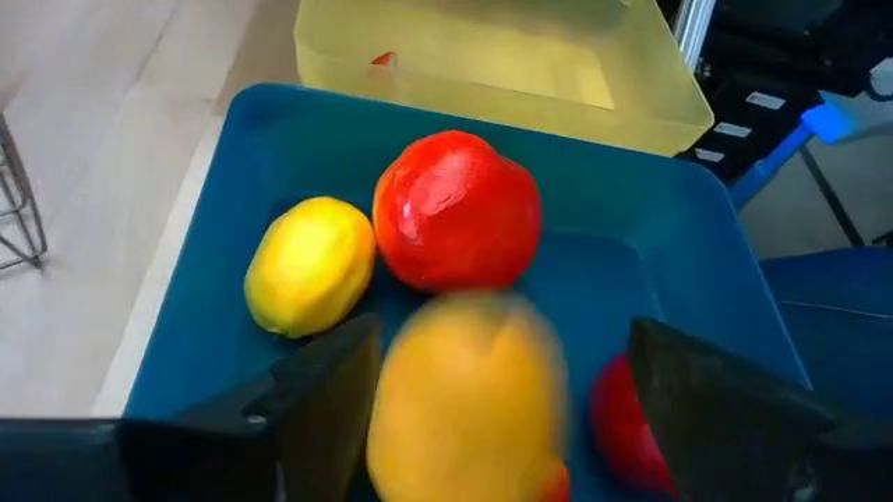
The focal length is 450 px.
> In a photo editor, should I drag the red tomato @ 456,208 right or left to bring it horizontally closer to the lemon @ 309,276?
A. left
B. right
A.
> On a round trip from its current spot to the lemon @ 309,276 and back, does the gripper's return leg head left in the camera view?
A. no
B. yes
A.
